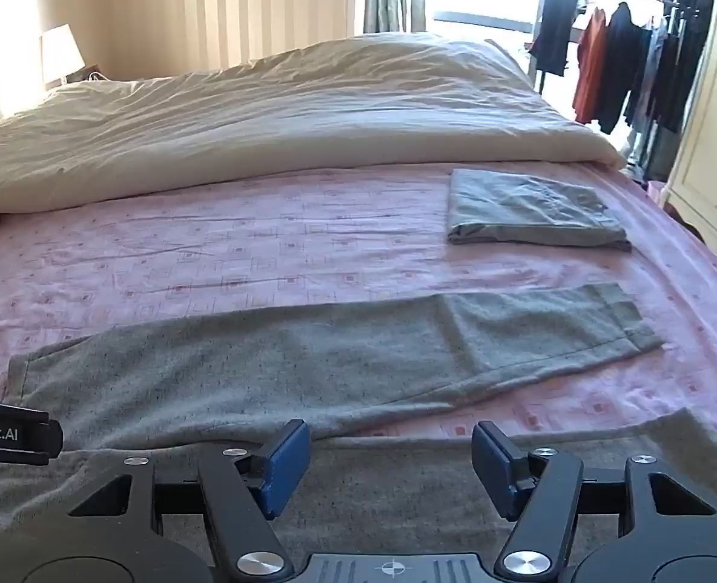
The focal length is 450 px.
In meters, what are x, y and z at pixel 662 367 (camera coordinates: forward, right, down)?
(0.458, 0.372, 0.087)

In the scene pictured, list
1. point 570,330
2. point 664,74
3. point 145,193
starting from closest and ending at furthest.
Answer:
point 570,330, point 145,193, point 664,74

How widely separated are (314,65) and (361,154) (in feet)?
1.832

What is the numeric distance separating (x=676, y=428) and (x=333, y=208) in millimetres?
598

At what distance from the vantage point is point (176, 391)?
0.443m

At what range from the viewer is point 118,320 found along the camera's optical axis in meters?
0.536

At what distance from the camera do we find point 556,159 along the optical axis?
0.929 meters

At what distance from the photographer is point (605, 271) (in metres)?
0.608

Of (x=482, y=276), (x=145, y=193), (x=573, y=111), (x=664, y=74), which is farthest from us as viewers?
(x=573, y=111)

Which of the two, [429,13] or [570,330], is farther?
[429,13]

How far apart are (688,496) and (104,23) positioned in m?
2.736

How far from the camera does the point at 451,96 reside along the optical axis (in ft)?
3.566

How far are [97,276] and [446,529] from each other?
1.972 ft

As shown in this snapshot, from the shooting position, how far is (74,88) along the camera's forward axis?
1155 mm

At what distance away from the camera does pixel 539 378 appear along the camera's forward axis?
1.462 feet

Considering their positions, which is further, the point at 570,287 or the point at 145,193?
the point at 145,193

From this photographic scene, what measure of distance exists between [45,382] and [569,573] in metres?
0.556

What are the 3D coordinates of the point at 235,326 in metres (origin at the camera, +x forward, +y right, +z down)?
(0.516, -0.144, 0.040)

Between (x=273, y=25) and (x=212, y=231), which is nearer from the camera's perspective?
(x=212, y=231)

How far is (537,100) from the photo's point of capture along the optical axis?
109.8 cm

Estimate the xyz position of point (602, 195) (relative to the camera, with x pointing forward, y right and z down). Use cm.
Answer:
(81.2, 48.9, -20.5)

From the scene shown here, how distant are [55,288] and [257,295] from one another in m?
0.352

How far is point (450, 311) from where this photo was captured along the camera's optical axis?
0.524 m
